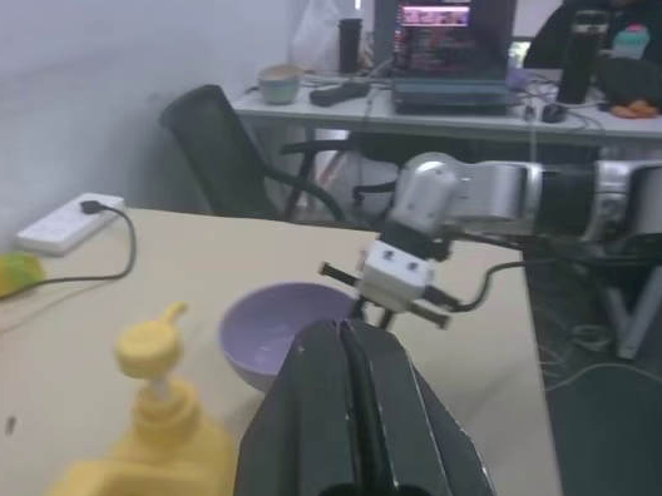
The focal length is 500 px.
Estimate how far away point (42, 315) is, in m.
0.62
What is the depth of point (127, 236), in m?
0.80
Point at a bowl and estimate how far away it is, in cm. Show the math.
Pixel: (277, 82)
Opposite edges: (258, 85), (299, 85)
Span in pixels = 299 - 258 = 41 px
True span ≈ 11.7 cm
Depth = focal length × true span / span in pixels = 500 × 11.7 / 41 = 142.7 cm
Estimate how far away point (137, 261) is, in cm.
73.5
